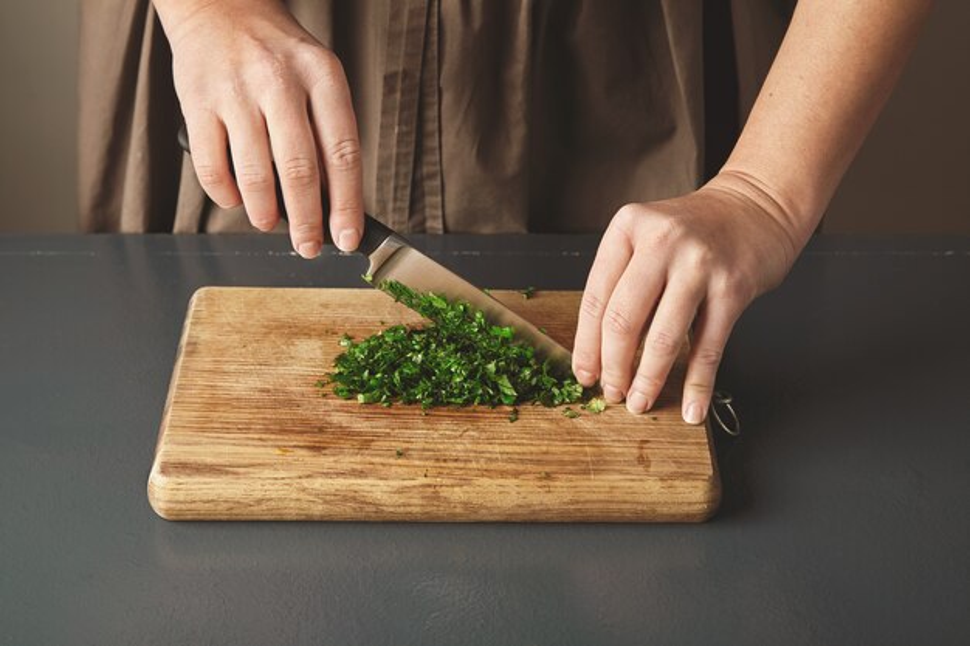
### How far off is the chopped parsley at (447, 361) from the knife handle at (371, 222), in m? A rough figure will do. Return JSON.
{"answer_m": 0.09}

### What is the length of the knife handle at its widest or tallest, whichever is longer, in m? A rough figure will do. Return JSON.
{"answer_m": 0.13}

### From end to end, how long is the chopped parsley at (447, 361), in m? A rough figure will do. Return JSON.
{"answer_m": 0.13}

